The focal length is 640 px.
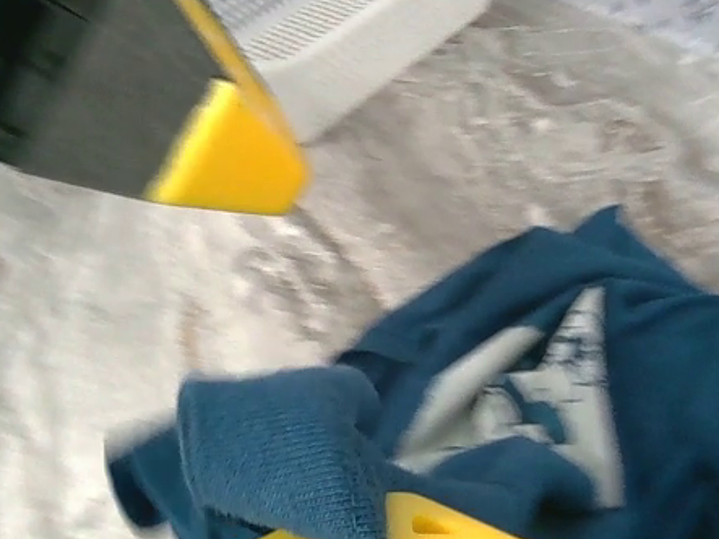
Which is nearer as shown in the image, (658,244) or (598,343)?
(598,343)

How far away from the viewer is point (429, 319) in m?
0.403

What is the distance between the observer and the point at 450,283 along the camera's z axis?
42.0 cm

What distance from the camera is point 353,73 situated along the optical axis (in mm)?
533

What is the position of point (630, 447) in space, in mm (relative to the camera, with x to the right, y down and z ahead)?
(137, 90, 313)

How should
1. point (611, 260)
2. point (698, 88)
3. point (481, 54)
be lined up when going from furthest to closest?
1. point (481, 54)
2. point (698, 88)
3. point (611, 260)

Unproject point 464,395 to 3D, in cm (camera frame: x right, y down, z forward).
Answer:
(5.6, 6.7, 33.7)

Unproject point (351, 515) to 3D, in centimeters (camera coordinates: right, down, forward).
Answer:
(-0.1, 2.8, 7.1)

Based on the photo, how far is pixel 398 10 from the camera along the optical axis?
1.691 ft

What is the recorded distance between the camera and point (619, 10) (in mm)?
642

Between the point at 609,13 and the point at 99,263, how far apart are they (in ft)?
1.762

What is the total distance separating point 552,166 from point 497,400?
0.238m

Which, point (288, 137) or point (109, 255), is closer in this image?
point (288, 137)

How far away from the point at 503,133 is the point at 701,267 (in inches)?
7.66

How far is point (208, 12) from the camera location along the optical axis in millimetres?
182

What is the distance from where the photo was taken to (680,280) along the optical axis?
0.356 meters

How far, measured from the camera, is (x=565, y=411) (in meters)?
0.307

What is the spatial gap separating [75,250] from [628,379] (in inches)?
16.59

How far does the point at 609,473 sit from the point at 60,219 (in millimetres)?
469

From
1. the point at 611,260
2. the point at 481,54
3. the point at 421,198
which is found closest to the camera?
the point at 611,260

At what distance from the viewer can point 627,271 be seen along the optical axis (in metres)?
0.356

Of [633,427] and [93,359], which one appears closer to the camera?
[633,427]

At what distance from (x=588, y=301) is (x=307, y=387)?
0.283 meters
